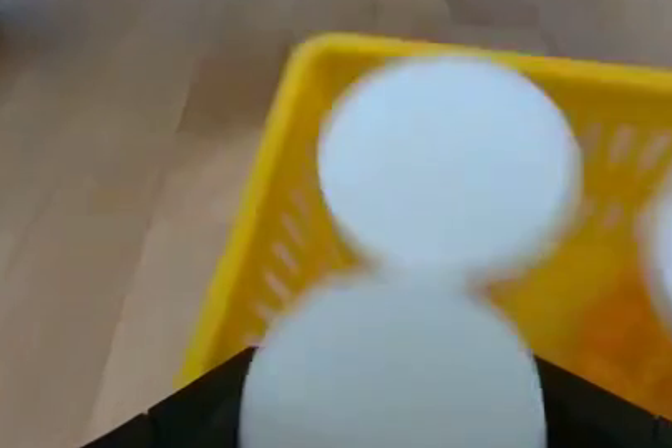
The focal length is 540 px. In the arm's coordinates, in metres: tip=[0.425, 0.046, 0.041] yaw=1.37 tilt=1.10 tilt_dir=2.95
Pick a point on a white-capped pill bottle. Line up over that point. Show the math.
White-capped pill bottle: pixel (390, 417)
Where the gripper would land: (386, 374)
Offset right in the image ≈ -0.002 m
Offset up in the image ≈ -0.022 m
Image right, in the arm's axes = (cos(yaw), sin(yaw)) = (cos(1.37), sin(1.37)) = (0.199, 0.980)
Image up, in the arm's axes = (-sin(yaw), cos(yaw)) = (-0.980, 0.199)
Move = offset right × image right + offset up × image up = -0.002 × (0.199, 0.980) + (-0.022) × (-0.980, 0.199) = (0.021, -0.006) m
Target = tip + move = (0.425, 0.046) + (0.021, -0.006) = (0.446, 0.040) m
Length of the move = √(0.021² + (-0.006)²) = 0.022 m
Lined up to begin with (within 0.02 m)? 0.022 ≥ 0.02, so no
